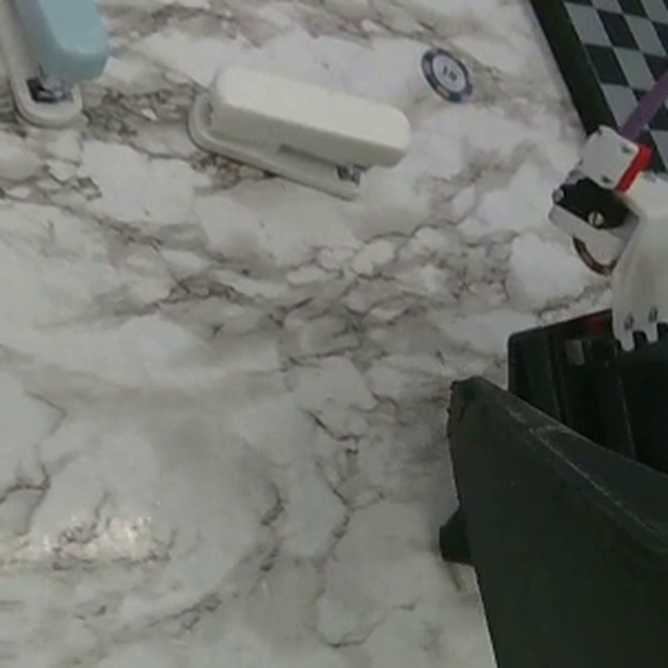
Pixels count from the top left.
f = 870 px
Which lies at a shorter distance from the camera: the white stapler at pixel (311, 134) or the blue stapler at pixel (49, 34)?
The blue stapler
Length of the white stapler at pixel (311, 134) (m)?
0.106 meters
What does the white stapler at pixel (311, 134) measure across (m)?
0.049 meters
